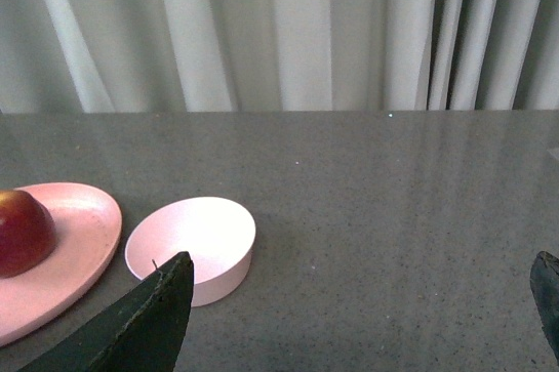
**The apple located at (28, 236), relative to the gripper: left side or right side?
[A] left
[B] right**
[A]

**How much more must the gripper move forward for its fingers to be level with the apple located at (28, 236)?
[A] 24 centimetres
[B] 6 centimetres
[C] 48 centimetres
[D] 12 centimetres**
[A]

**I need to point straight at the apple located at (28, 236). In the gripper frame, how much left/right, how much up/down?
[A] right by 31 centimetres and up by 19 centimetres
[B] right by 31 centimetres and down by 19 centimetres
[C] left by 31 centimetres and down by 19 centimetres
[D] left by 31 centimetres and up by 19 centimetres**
[C]

